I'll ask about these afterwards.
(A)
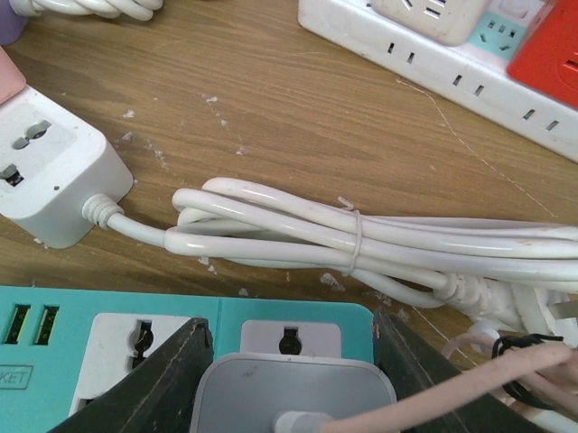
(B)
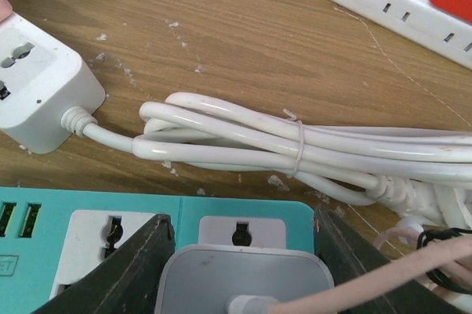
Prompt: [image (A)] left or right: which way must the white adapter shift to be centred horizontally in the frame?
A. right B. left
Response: A

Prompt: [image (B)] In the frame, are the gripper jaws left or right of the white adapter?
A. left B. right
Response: B

